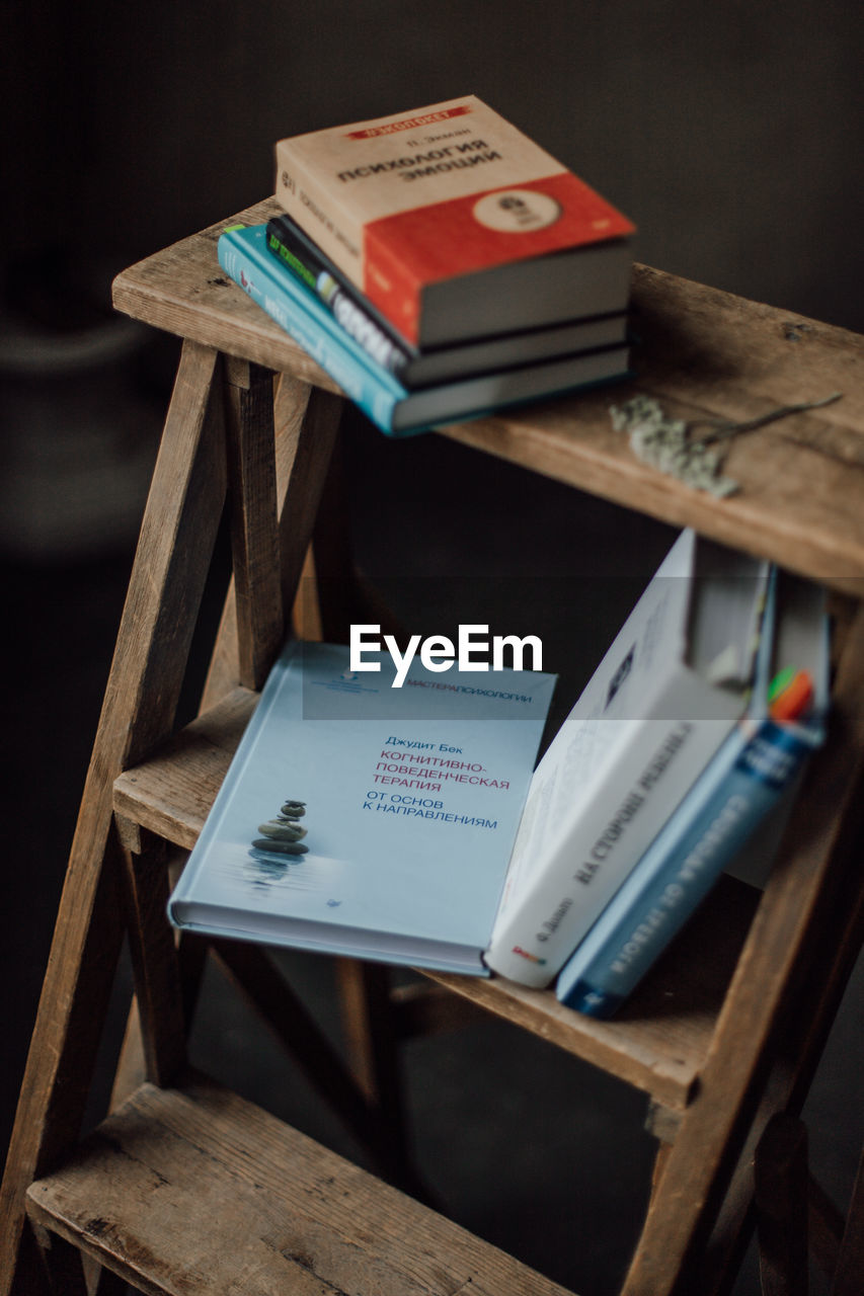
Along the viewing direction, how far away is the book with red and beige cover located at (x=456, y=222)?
About 89.4 cm.
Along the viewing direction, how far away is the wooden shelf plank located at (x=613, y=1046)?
About 99.5 cm.
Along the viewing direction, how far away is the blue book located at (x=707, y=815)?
About 90.3 cm.
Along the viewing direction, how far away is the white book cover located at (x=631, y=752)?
About 90.9 cm.
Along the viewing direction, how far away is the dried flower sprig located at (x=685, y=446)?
About 89.8 cm.
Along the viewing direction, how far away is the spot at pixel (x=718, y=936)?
About 108.8 cm.
